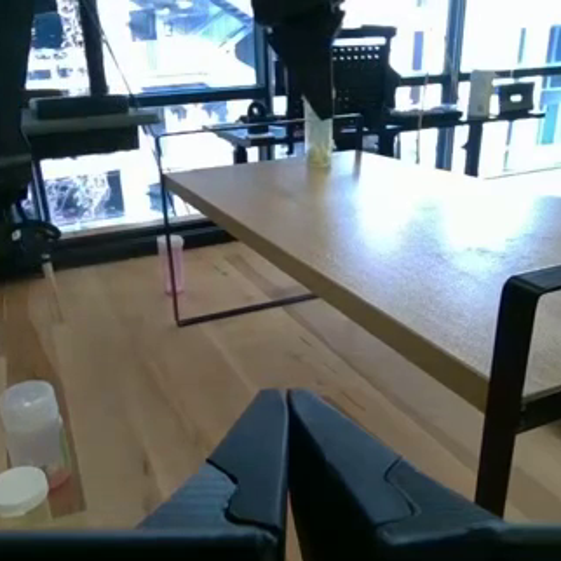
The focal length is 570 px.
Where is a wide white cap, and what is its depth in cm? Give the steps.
Pixel: (27, 401)
Edges: (0, 412), (56, 399)
Size in the image = sqrt((56 - 0)^2 + (412 - 399)^2) = 57 px
Physical size: about 3.2 cm
Distance from the camera = focal length * physical size / size in the image = 570 * 3.2 / 57 = 32.0 cm
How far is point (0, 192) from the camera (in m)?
0.66
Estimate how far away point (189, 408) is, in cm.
42.0
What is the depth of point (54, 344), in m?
0.53
